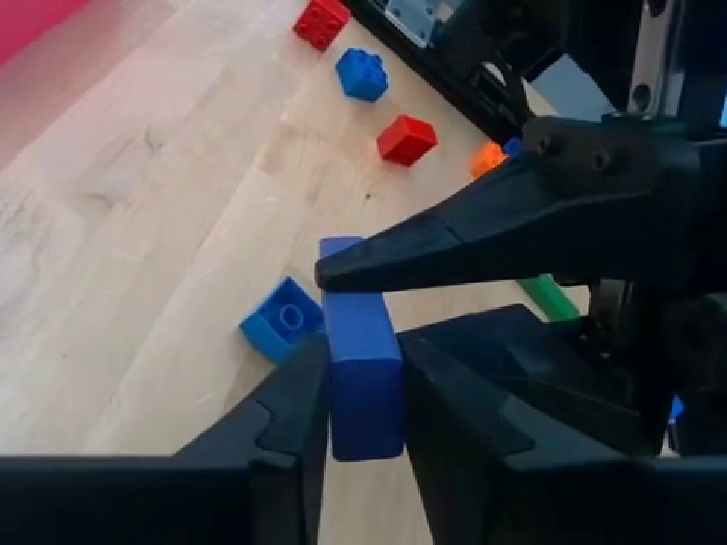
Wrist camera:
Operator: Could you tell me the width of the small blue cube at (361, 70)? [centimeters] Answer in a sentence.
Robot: The width across the small blue cube at (361, 70) works out to 4.2 centimeters.
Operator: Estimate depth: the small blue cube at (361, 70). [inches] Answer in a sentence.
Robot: The small blue cube at (361, 70) lies at roughly 15.1 inches from the camera.
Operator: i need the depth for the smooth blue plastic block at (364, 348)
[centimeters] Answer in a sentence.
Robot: In this image, the depth of the smooth blue plastic block at (364, 348) is roughly 9.7 centimeters.
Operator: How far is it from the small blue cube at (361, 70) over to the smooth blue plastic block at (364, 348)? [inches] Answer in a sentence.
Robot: distance from the small blue cube at (361, 70) to the smooth blue plastic block at (364, 348) is roughly 13.3 inches
